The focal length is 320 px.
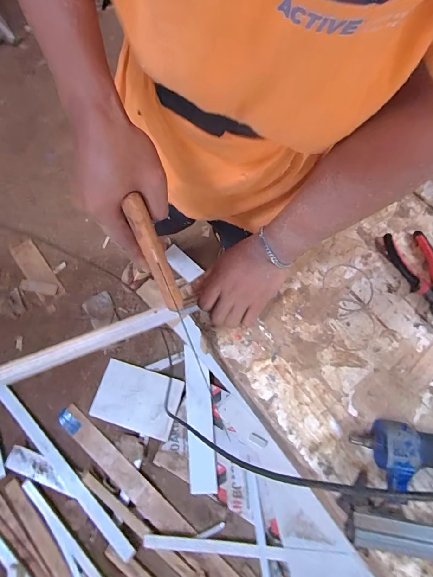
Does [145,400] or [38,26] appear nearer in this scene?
[38,26]

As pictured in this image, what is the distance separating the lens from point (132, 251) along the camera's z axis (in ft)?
0.999

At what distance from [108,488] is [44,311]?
0.687 metres

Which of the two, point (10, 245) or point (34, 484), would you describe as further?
point (10, 245)

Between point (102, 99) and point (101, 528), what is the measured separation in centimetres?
120.0

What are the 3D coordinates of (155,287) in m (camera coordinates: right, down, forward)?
(-0.250, -0.006, 1.275)

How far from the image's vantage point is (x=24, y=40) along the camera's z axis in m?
1.834

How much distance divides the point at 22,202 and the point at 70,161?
30.6 cm

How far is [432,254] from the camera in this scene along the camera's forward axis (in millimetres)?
504

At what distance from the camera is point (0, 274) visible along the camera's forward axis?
1287 mm

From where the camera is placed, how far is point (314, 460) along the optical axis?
41.2cm

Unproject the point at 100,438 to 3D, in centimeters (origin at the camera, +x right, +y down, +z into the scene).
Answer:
(-40.0, 51.0, 108.7)

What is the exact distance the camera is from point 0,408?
43.05 inches

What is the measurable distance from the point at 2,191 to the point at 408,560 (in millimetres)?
1822

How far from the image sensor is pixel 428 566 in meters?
0.386

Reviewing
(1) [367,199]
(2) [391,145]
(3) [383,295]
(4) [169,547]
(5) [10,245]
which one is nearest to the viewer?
(2) [391,145]

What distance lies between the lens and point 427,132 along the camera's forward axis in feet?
0.715

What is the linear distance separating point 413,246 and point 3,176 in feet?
5.780

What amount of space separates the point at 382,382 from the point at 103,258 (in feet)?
3.850

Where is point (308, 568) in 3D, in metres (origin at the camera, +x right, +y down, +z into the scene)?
(0.264, 0.810, 0.980)

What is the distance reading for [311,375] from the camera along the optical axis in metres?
0.448

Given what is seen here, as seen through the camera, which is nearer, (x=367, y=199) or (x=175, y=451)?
(x=367, y=199)

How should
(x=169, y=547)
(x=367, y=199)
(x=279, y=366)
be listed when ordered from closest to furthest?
(x=367, y=199) → (x=279, y=366) → (x=169, y=547)
